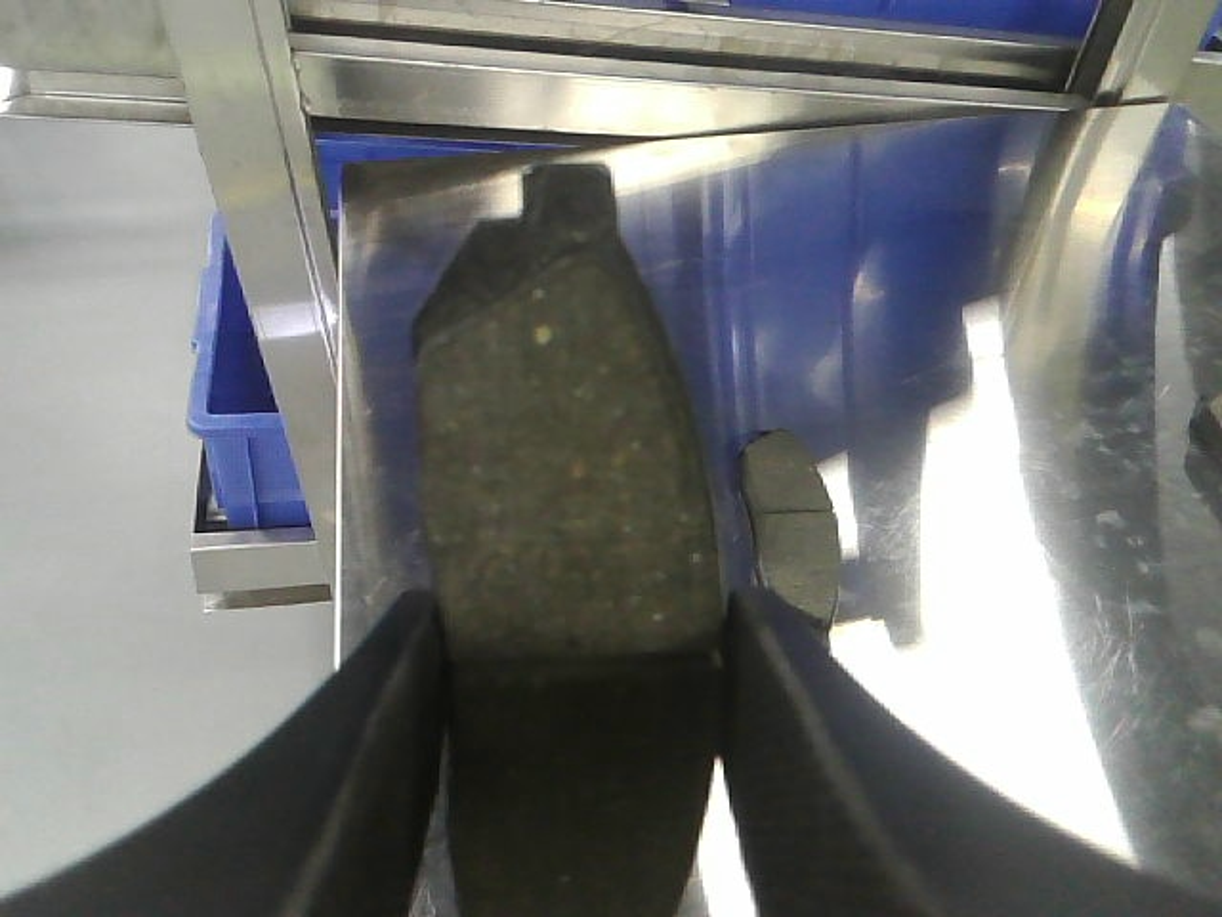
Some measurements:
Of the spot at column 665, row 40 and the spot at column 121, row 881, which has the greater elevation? spot at column 121, row 881
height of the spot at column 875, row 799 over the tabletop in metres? 0.25
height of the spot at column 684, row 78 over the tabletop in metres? 0.03
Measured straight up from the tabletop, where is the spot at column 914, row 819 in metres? 0.25
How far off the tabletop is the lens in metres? 0.32
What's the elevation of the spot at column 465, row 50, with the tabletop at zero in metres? 0.05
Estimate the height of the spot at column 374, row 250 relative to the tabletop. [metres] 0.00
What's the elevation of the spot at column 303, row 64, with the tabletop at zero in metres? 0.06
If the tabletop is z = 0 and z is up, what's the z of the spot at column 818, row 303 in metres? 0.00
